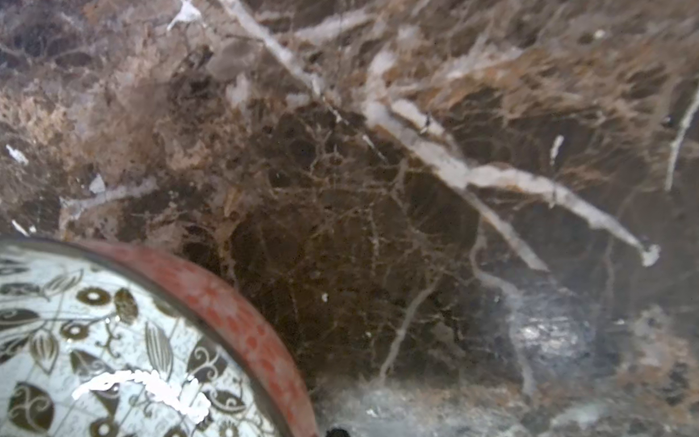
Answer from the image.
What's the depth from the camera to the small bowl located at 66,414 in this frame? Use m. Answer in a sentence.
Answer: The small bowl located at 66,414 lies at roughly 0.12 m from the camera.
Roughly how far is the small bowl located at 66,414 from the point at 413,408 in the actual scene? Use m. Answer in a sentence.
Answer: The distance of the small bowl located at 66,414 from the point at 413,408 is about 0.11 m.
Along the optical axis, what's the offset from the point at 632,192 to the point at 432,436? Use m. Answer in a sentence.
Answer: With the point at 632,192 set to zero depth, the point at 432,436 sits at 0.02 m.
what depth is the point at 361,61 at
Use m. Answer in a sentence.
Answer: From the viewpoint of this photo, the point at 361,61 is 0.11 m away.
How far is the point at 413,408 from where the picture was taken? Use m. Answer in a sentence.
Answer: The range from the camera to the point at 413,408 is 0.12 m.
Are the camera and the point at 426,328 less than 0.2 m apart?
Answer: Yes.
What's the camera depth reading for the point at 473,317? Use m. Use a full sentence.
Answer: The distance between the camera and the point at 473,317 comes out to 0.11 m.
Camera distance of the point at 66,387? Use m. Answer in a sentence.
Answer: From where the picture was taken, the point at 66,387 is about 0.12 m away.
